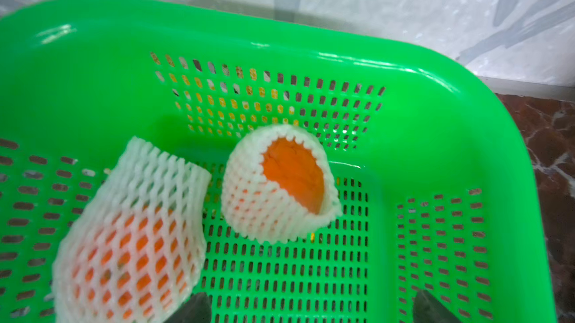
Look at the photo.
Q: aim check on the green basket at pixel (x=442, y=133), tolerance 2 in
Write 1 for yes and 0 for no.
A: 0
Q: Moving forward 5.8 in along where it's aimed, does the hand stay short of the green basket at pixel (x=442, y=133)? Write 1 for yes and 0 for no.
A: 0
